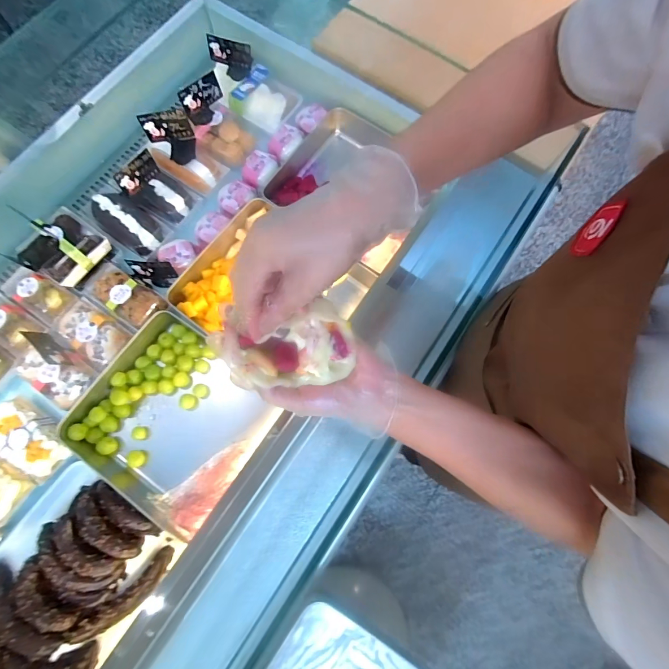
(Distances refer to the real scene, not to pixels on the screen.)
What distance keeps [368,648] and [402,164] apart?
613mm

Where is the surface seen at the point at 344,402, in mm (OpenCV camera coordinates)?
(9, 61, 323)

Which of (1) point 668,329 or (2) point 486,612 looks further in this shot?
(2) point 486,612

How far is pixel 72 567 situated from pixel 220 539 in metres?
0.286

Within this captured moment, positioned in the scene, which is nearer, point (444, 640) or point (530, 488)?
point (530, 488)

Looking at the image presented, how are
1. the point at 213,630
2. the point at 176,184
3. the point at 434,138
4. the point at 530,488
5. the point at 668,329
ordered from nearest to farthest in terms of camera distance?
the point at 668,329
the point at 434,138
the point at 530,488
the point at 213,630
the point at 176,184

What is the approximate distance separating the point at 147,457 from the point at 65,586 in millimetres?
221

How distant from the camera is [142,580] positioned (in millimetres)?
615

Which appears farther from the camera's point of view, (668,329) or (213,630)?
(213,630)

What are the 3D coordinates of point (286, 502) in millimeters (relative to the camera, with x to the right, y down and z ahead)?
(-70, 245, 529)

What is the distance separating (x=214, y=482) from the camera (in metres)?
0.675

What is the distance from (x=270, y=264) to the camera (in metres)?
0.252

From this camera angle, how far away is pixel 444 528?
4.177ft

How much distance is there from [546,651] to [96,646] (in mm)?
1367

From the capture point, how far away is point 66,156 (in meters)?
0.824

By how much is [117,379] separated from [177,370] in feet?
0.352

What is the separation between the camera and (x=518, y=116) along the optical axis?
28.8cm

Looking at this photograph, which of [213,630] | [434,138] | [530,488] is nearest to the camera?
[434,138]

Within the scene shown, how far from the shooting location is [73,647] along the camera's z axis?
621 millimetres

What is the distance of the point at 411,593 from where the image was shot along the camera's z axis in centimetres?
125.2

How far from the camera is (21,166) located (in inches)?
30.21

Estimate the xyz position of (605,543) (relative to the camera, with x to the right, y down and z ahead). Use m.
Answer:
(0.174, 0.134, 0.234)

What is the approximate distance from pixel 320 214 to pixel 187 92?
0.721 m
